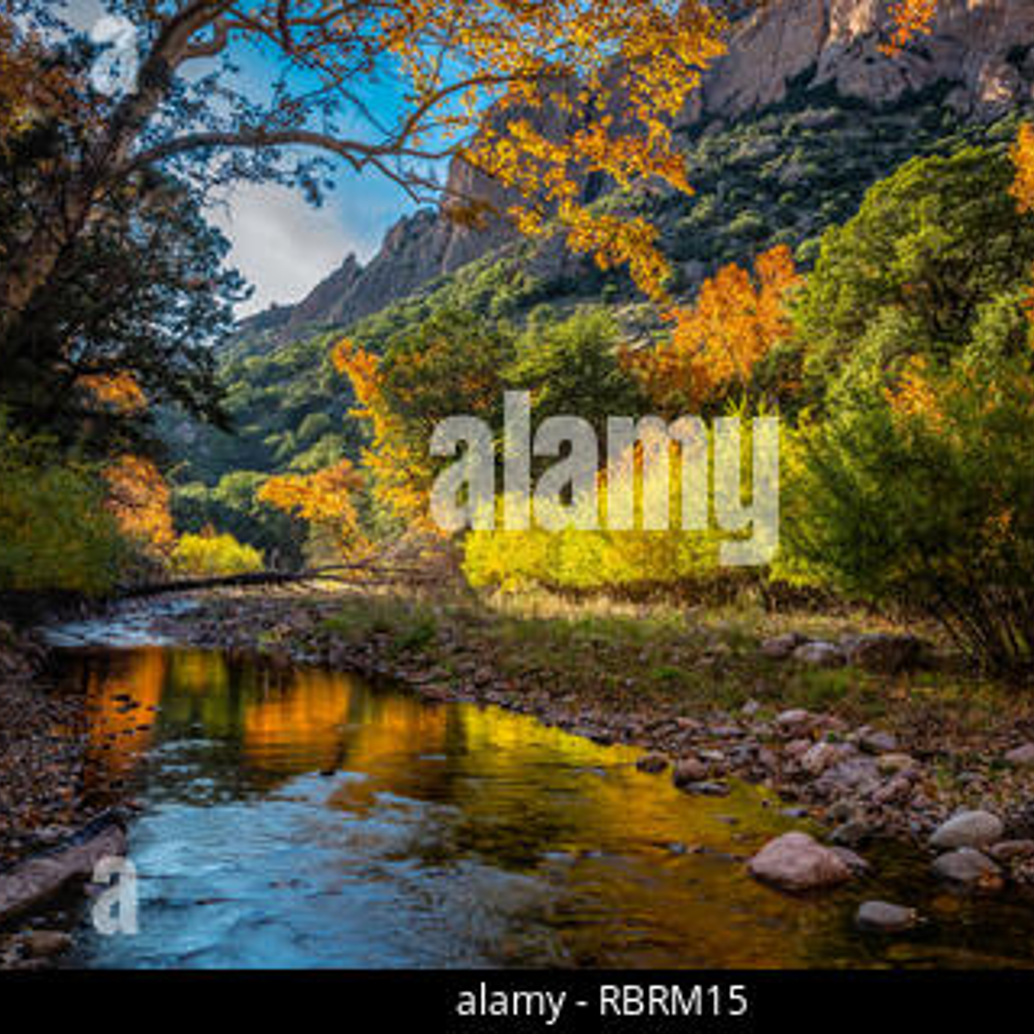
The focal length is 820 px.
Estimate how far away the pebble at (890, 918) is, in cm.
380.7
